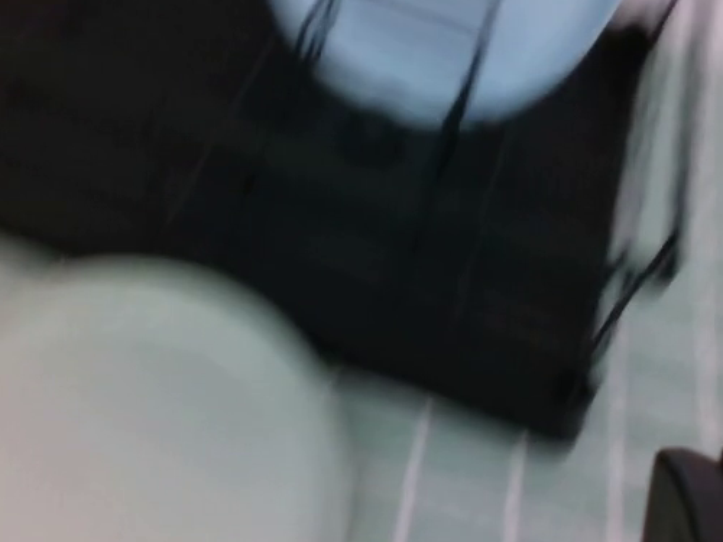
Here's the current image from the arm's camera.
Checking: how far is the rack seen at column 123, row 129 from my camera right now? [millimetres] Number only.
480

How far apart, point to point, are the spot at pixel column 690, row 126 and the rack seen at column 123, row 129? [millimetres] Number only.
341

Which is farther away in this picture, the spot at pixel column 281, row 349 or the spot at pixel column 573, row 197?
spot at pixel column 573, row 197

For the spot at pixel column 25, row 529 and the spot at pixel column 226, row 265, which is farther from the camera?
spot at pixel column 226, row 265

